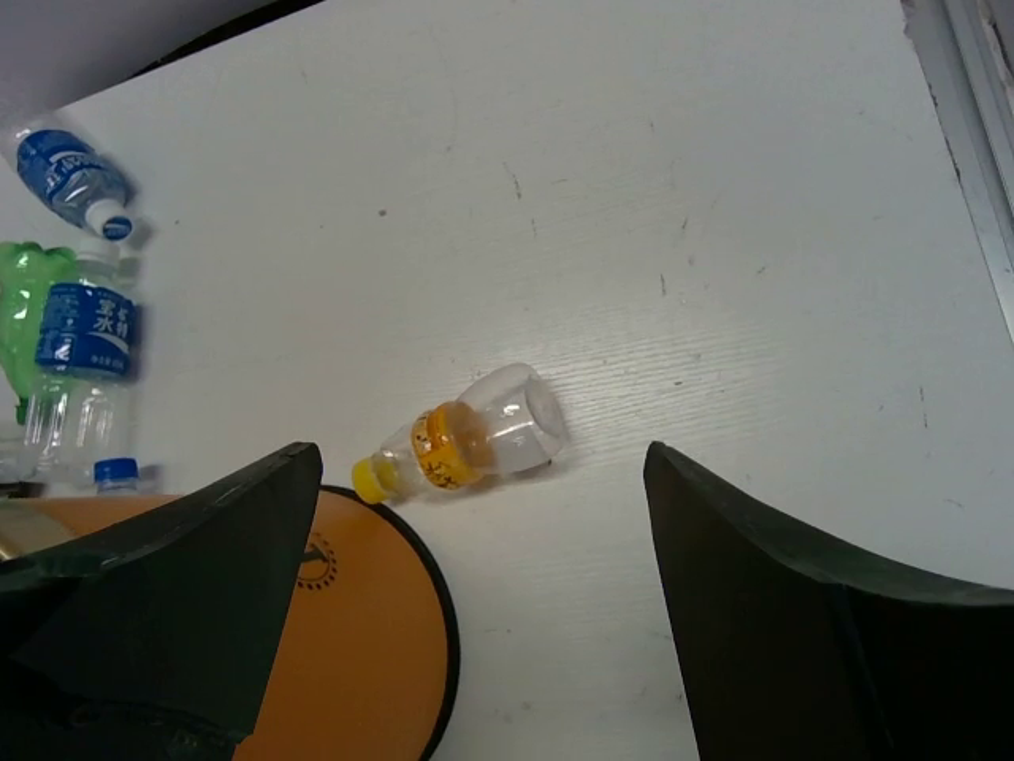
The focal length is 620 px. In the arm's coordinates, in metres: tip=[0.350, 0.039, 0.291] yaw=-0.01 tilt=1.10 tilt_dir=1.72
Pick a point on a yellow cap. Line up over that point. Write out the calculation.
Yellow cap: pixel (368, 487)
Where the gripper would land: (625, 491)
Gap right in the image ≈ -0.171 m
Gap up in the image ≈ 0.001 m
Image right, in the arm's axes = (cos(yaw), sin(yaw)) = (cos(-0.01), sin(-0.01)) = (1.000, -0.010)
Image up, in the arm's axes = (-sin(yaw), cos(yaw)) = (0.010, 1.000)
Move = gap right × image right + gap up × image up = -0.171 × (1.000, -0.010) + 0.001 × (0.010, 1.000) = (-0.171, 0.003) m
Target = tip + move = (0.350, 0.039) + (-0.171, 0.003) = (0.179, 0.042) m
Length of the move = √((-0.171)² + 0.003²) = 0.171 m
Lined up before moving (within 0.02 m)? 0.171 ≥ 0.02, so no
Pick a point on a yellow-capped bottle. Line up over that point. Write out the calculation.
Yellow-capped bottle: pixel (501, 428)
Where the gripper would land: (625, 491)
Gap right in the image ≈ -0.074 m
Gap up in the image ≈ 0.039 m
Image right, in the arm's axes = (cos(yaw), sin(yaw)) = (cos(-0.01), sin(-0.01)) = (1.000, -0.010)
Image up, in the arm's axes = (-sin(yaw), cos(yaw)) = (0.010, 1.000)
Move = gap right × image right + gap up × image up = -0.074 × (1.000, -0.010) + 0.039 × (0.010, 1.000) = (-0.074, 0.040) m
Target = tip + move = (0.350, 0.039) + (-0.074, 0.040) = (0.276, 0.079) m
Length of the move = √((-0.074)² + 0.040²) = 0.084 m
Lined up before moving (within 0.02 m)? 0.084 ≥ 0.02, so no
